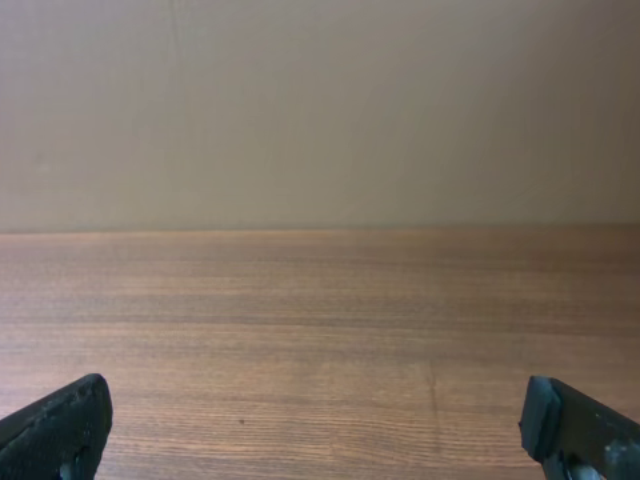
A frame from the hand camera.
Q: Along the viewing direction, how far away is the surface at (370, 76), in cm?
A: The depth is 55.2cm.
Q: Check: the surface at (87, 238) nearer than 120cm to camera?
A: yes
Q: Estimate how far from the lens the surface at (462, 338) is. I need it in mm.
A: Close to 401mm.
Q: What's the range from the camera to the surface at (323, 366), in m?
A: Looks like 0.377m.
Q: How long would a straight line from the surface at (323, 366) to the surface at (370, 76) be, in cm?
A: 36.9cm or so.
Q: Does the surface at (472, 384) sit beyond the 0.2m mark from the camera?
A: yes
